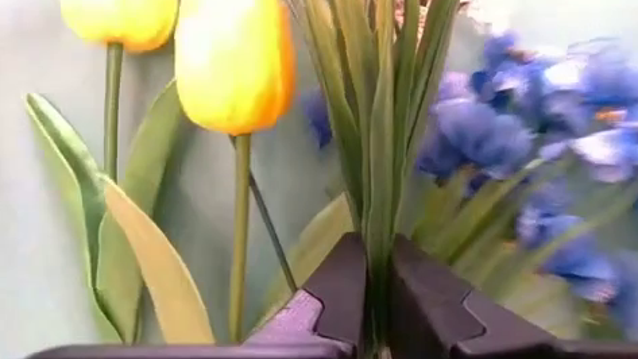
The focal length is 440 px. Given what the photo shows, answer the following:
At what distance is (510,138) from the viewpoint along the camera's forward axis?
12.7 centimetres

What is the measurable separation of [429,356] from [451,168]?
7.5 cm

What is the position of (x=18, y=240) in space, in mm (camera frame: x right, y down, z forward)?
(-104, 21, 156)

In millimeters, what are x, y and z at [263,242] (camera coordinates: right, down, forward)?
(-19, 21, 150)

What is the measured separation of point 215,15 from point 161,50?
0.048 m

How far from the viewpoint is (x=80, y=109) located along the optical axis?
0.157m

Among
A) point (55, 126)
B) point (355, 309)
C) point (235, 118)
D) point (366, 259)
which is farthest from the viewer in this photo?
point (55, 126)

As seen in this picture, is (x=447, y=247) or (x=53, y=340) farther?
(x=53, y=340)

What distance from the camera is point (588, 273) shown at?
0.127 m

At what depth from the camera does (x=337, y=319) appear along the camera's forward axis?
0.065 m

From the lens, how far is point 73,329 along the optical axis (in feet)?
0.506

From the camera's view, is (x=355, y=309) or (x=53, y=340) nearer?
(x=355, y=309)

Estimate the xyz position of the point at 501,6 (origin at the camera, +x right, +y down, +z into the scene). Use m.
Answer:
(0.067, -0.063, 0.157)

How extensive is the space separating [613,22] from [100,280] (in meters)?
0.203

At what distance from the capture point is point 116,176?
0.492 feet

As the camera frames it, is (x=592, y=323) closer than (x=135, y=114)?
Yes

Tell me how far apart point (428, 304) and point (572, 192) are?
0.084 m

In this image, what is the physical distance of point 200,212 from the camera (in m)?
0.153

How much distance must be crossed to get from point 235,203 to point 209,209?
1.8 cm

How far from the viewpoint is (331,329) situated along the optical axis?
0.202 ft

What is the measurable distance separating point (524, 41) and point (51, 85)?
0.169 metres

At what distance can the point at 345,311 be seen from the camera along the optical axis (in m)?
0.067

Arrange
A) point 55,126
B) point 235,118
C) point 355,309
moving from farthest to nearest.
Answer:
point 55,126
point 235,118
point 355,309
